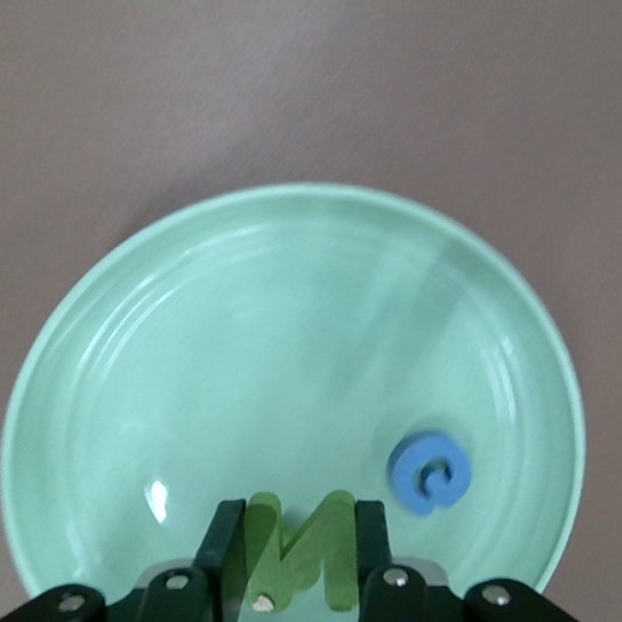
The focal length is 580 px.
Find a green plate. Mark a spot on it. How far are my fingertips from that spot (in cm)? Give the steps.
Where the fingertips would meet: pixel (300, 531), depth ≈ 16.4 cm
Green plate: pixel (260, 344), depth ≈ 21.0 cm
Forward = object depth − fingertip depth = 21.0 − 16.4 = 4.6 cm
Right of the fingertips ≈ -1.7 cm
Down from the fingertips ≈ -5.1 cm
Straight-line distance = √(forward² + right² + down²) = √(4.6² + (-1.7)² + (-5.1)²) = 7.1 cm
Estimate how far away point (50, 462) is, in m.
0.197
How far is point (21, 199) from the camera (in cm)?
19.4
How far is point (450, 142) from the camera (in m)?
0.207
